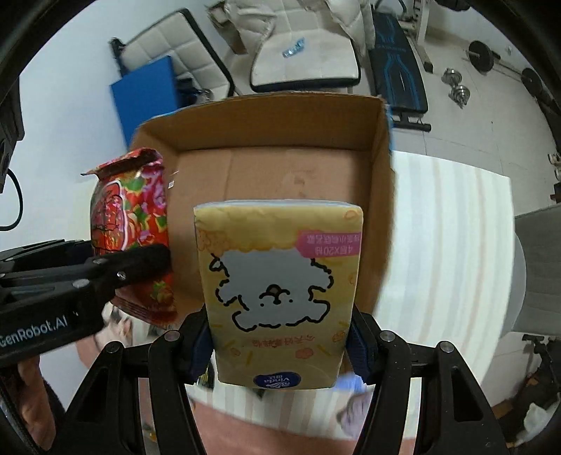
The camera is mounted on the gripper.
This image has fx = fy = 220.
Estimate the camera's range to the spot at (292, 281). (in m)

approx. 0.077 metres

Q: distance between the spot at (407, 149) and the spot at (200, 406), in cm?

approx. 118.6 centimetres

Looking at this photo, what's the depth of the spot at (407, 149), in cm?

approx. 83.1 centimetres

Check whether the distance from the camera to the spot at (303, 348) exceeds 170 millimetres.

no

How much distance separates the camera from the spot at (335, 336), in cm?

approx. 8.3 centimetres

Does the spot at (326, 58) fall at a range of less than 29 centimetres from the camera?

no

